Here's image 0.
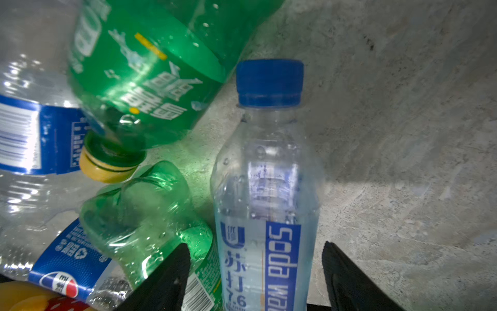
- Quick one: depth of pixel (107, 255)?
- about 111mm
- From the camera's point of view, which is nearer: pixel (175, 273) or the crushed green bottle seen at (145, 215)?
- pixel (175, 273)
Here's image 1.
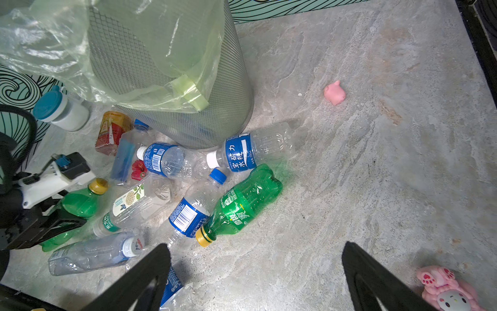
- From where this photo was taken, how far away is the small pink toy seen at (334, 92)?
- about 337mm
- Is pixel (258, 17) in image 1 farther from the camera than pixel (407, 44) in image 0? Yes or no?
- yes
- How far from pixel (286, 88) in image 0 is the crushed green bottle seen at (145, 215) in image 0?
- about 108mm
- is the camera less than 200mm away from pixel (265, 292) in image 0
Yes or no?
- yes
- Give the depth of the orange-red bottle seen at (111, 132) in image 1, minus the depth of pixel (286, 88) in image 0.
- 329mm
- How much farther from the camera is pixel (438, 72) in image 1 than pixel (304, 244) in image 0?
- 238mm
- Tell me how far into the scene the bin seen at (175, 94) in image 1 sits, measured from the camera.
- about 209mm
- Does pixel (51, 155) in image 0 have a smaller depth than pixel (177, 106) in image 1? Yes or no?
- yes
